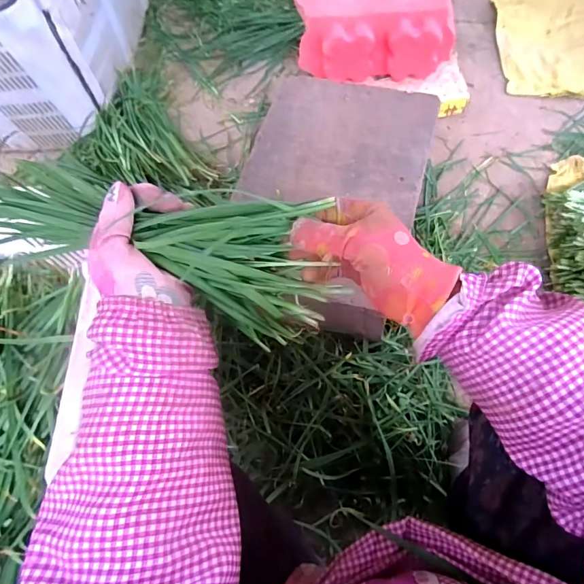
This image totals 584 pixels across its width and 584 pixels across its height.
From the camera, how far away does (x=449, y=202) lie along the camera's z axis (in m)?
0.838

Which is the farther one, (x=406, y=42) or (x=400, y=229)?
(x=406, y=42)

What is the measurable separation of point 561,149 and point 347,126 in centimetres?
57.4

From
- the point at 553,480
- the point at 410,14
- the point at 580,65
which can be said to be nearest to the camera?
the point at 553,480

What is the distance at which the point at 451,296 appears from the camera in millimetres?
269

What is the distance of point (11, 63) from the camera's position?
2.665 ft

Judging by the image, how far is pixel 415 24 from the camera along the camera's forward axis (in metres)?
0.842

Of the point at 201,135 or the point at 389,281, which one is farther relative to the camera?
the point at 201,135

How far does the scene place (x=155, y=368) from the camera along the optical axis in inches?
11.01

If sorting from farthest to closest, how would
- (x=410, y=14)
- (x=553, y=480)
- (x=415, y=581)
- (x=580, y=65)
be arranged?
(x=580, y=65)
(x=410, y=14)
(x=415, y=581)
(x=553, y=480)

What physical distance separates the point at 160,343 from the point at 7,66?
0.830 m

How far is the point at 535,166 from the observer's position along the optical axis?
2.835ft

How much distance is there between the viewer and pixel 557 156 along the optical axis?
86.5cm

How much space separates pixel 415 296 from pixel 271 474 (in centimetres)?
46.2

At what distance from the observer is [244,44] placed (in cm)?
112.1

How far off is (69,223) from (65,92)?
73.3 centimetres

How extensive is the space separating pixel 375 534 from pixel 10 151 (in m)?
1.165

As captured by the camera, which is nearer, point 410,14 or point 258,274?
point 258,274

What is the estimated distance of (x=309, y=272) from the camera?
1.066 ft

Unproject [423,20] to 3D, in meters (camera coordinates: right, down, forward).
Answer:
(0.285, -0.578, 0.840)

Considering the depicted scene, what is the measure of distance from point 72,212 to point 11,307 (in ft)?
1.055

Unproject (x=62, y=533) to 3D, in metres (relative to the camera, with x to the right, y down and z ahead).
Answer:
(-0.149, 0.159, 0.262)

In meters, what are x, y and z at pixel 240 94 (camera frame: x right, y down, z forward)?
(-0.127, -0.506, 1.051)
